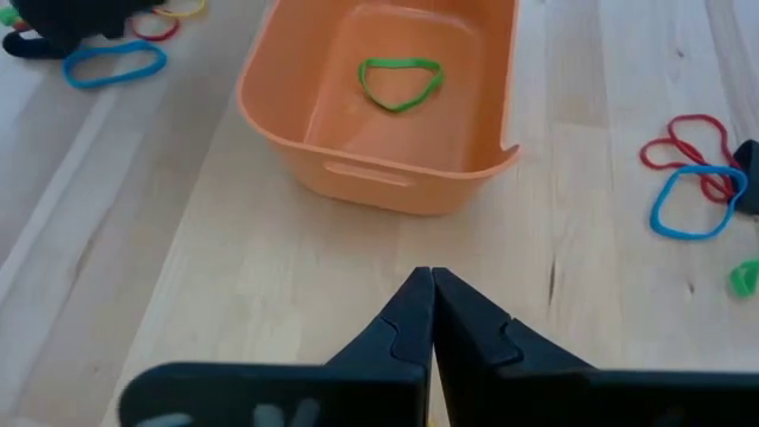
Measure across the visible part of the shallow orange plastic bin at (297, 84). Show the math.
True span ~ 15.0 cm
Opposite edges: (241, 107), (505, 107)
Span in pixels = 505 - 241 = 264 px
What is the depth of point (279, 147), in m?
0.19
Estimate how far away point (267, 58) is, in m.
0.21
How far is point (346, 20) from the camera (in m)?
0.30
